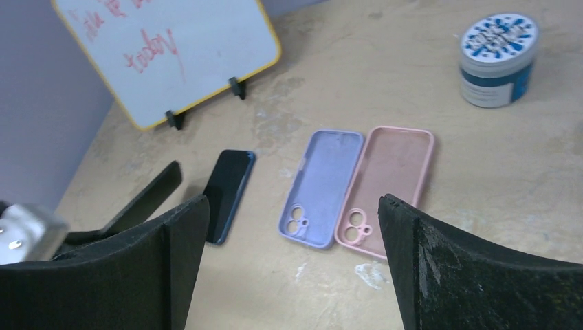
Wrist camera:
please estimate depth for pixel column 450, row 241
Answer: 0.086 meters.
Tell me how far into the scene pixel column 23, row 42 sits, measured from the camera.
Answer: 0.666 meters.
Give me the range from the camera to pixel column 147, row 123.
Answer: 0.593 meters.
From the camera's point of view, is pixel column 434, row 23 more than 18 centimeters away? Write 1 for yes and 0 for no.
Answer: 1
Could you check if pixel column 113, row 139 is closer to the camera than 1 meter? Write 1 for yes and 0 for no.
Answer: 1
